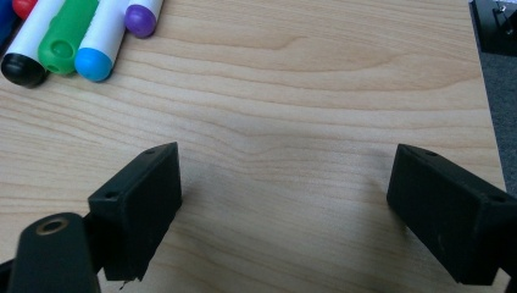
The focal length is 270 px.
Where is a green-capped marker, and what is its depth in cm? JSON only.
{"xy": [60, 44], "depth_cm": 12.2}
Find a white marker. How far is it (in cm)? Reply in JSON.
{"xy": [23, 70], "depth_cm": 12.0}
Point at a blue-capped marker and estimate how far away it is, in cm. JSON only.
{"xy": [99, 47], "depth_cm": 12.2}
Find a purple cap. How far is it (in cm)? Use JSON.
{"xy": [140, 18], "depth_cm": 13.5}
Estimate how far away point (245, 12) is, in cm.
15.4
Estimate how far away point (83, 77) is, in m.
0.13
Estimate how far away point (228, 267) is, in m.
0.09
